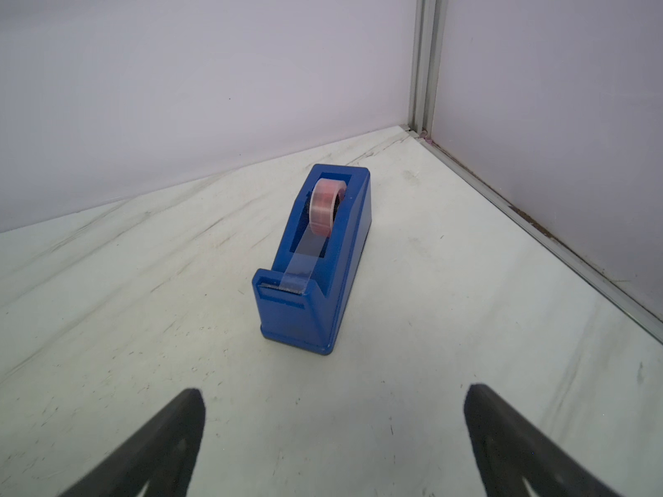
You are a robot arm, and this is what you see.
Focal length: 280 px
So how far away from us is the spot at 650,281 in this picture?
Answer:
I'd say 24.1 cm.
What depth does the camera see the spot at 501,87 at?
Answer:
34.0 cm or so.
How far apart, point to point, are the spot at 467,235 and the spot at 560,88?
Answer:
Close to 16.2 cm.
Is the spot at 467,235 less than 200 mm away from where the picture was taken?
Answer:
no
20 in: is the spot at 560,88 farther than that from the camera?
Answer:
no
